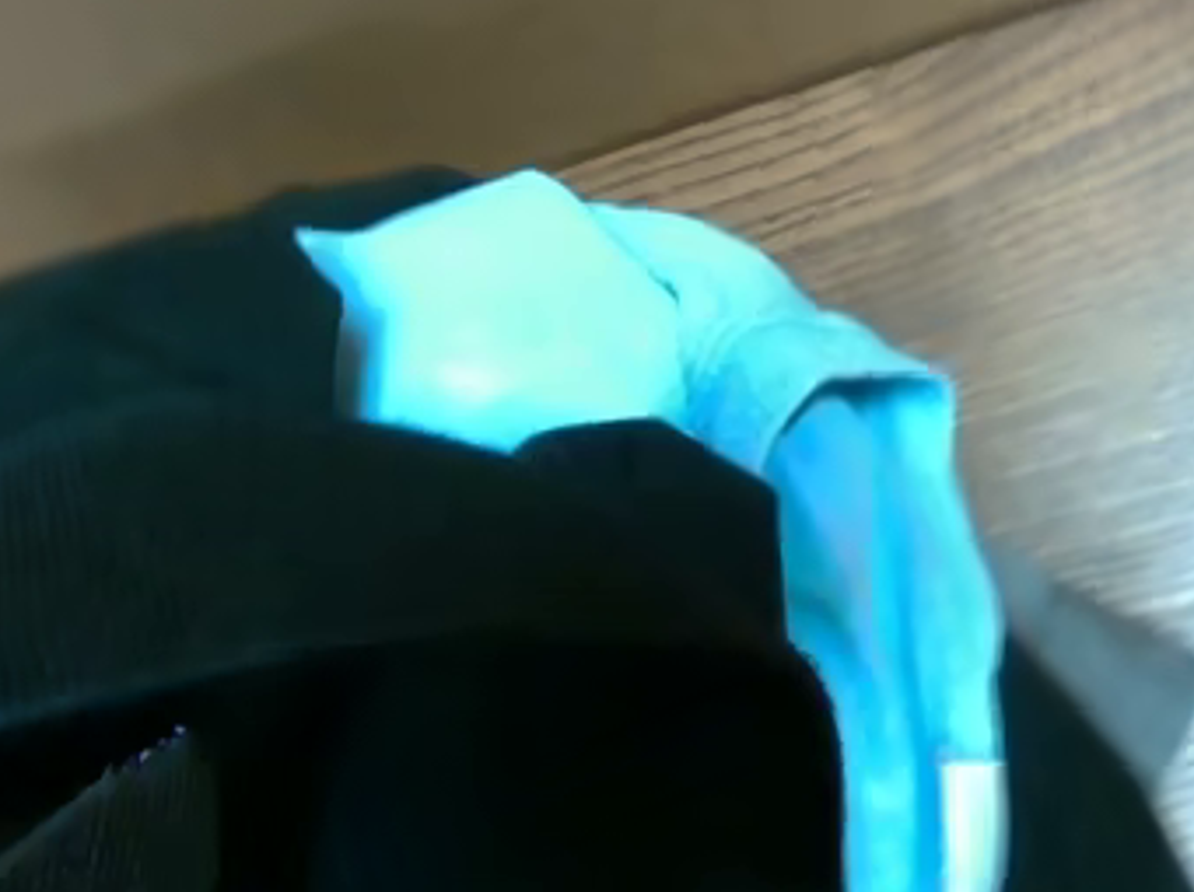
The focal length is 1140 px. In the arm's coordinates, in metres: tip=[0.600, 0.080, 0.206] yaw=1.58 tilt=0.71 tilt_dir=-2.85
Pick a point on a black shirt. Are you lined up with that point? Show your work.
Black shirt: pixel (166, 631)
Spot straight below the gripper: (841, 750)
Error right in the image ≈ -0.048 m
Error up in the image ≈ 0.012 m
Image right, in the arm's axes = (cos(yaw), sin(yaw)) = (cos(1.58), sin(1.58)) = (-0.009, 1.000)
Image up, in the arm's axes = (-sin(yaw), cos(yaw)) = (-1.000, -0.009)
Move = error right × image right + error up × image up = -0.048 × (-0.009, 1.000) + 0.012 × (-1.000, -0.009) = (-0.012, -0.048) m
New position = tip + move = (0.600, 0.080) + (-0.012, -0.048) = (0.588, 0.032) m
Length of the move = √((-0.012)² + (-0.048)²) = 0.049 m
Lined up (within 0.02 m)? 0.049 ≥ 0.02, so no
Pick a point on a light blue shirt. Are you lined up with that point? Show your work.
Light blue shirt: pixel (498, 334)
Spot straight below the gripper: (841, 750)
Error right in the image ≈ -0.059 m
Error up in the image ≈ 0.061 m
Image right, in the arm's axes = (cos(yaw), sin(yaw)) = (cos(1.58), sin(1.58)) = (-0.009, 1.000)
Image up, in the arm's axes = (-sin(yaw), cos(yaw)) = (-1.000, -0.009)
Move = error right × image right + error up × image up = -0.059 × (-0.009, 1.000) + 0.061 × (-1.000, -0.009) = (-0.060, -0.060) m
New position = tip + move = (0.600, 0.080) + (-0.060, -0.060) = (0.540, 0.020) m
Length of the move = √((-0.060)² + (-0.060)²) = 0.085 m
Lined up (within 0.02 m)? 0.085 ≥ 0.02, so no
